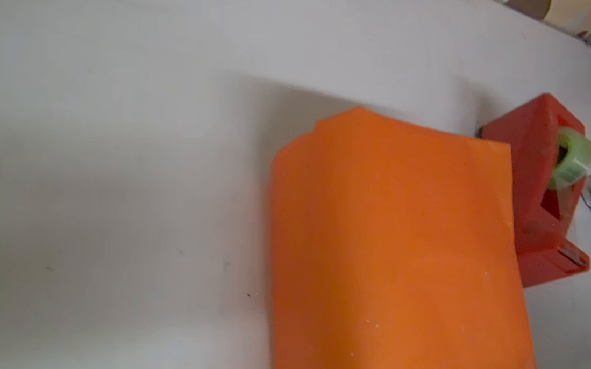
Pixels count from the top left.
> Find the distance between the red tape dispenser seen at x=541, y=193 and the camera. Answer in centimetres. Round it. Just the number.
31
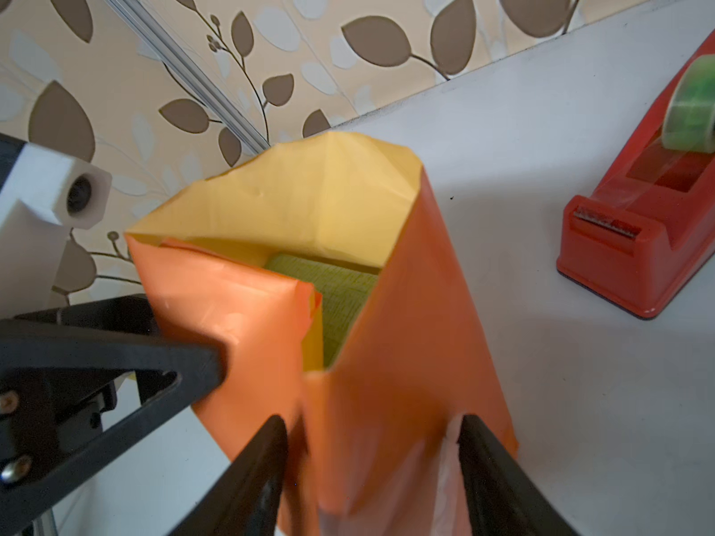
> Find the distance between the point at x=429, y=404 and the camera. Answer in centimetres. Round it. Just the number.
9
